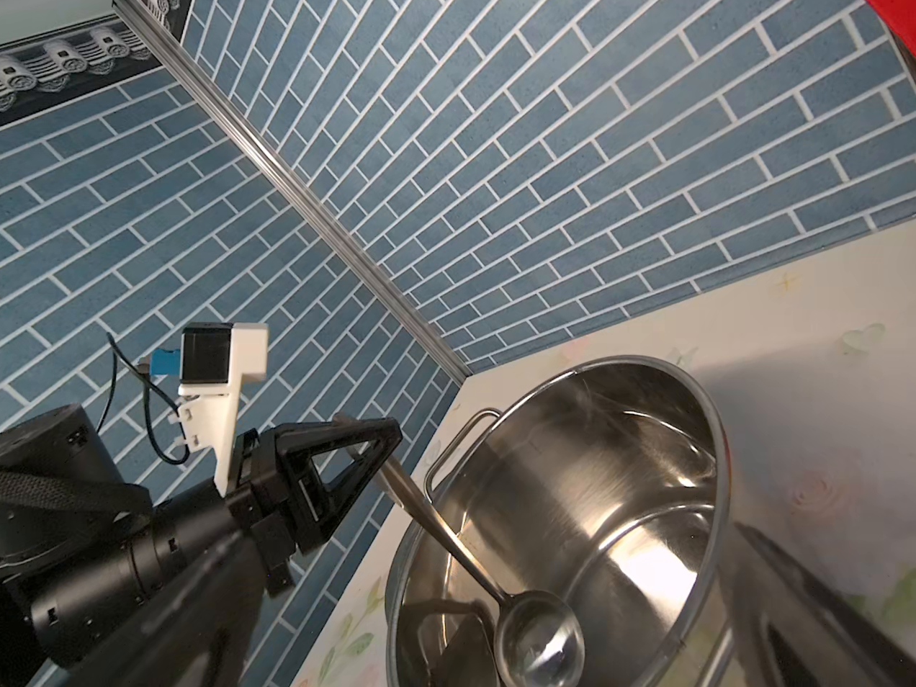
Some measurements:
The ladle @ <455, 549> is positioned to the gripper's left.
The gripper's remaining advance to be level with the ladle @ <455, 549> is 17.8 cm.
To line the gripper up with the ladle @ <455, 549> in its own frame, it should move 1.7 cm left and 24.9 cm down.
